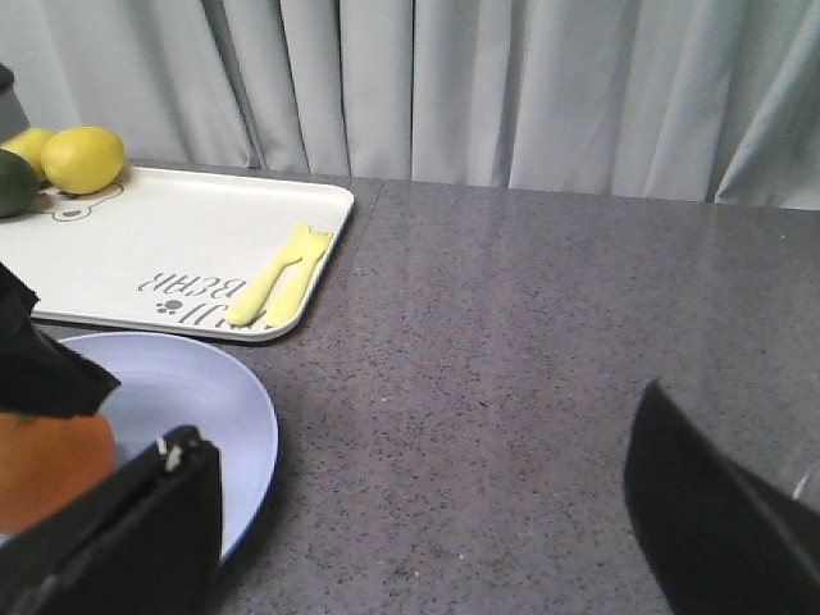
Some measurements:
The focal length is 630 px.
- After mirroring the image left-to-right, on which side of the gripper, left or right, would the orange near (53,458) sit?
- Right.
- Relative to the orange near (53,458), does the gripper go toward or away from it when sliding slightly right in the camera's view?
- Away from.
- Suppose you stand behind the camera facing the same way. Which shoulder, left or right, is the pale yellow utensil near (246,308) closer to?
- Left.
